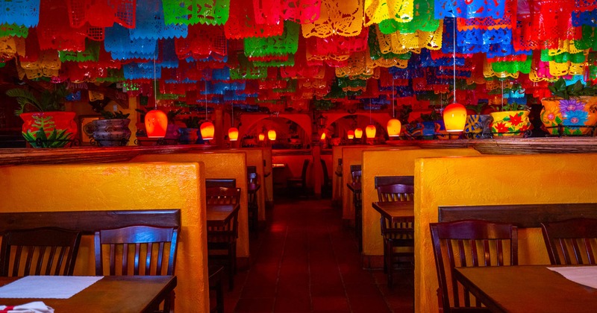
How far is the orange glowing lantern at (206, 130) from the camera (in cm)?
775.4
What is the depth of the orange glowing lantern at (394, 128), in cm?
762.9
